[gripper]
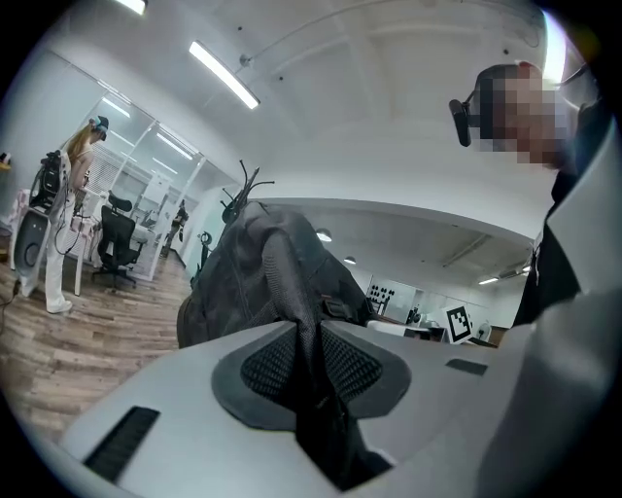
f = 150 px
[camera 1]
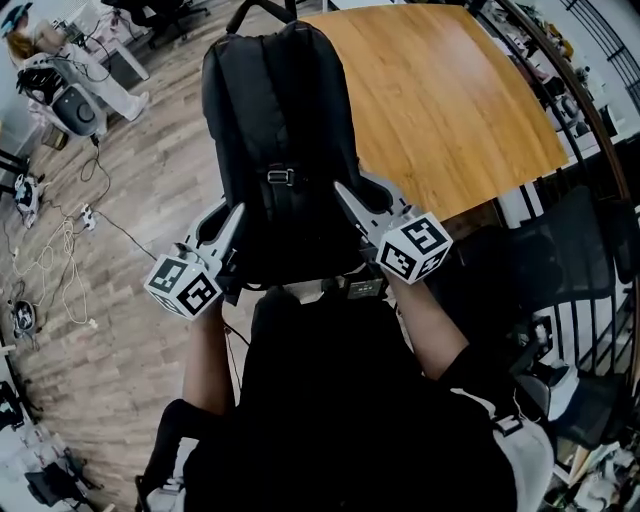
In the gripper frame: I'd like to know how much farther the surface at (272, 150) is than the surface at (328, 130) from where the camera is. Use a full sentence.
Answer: The camera's distance to the surface at (272, 150) is greater than its distance to the surface at (328, 130) by 2.0 ft.
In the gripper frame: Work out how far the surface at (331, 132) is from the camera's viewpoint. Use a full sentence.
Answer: The surface at (331, 132) is at a depth of 7.5 ft.
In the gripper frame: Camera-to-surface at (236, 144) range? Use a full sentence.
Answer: Along the camera's viewing axis, the surface at (236, 144) is 8.1 ft out.
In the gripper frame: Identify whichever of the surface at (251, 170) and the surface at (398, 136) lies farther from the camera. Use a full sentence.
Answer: Comparing the surface at (251, 170) with the surface at (398, 136), the object at greater depth is the surface at (251, 170).
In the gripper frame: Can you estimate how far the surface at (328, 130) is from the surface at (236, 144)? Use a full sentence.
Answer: Measured in 3D, the distance from the surface at (236, 144) to the surface at (328, 130) is 6.0 ft.
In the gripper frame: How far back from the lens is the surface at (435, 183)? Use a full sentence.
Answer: From where the picture was taken, the surface at (435, 183) is about 4.2 ft away.
